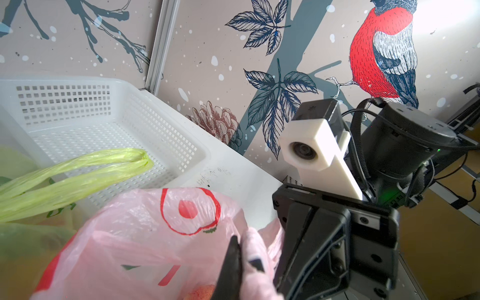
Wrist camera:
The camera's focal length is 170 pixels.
(1) The distance from the gripper fingertips to the green bag at pixel (40, 199) is what? Give it in centimeters. Return JSON.
Solution: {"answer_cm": 17.1}
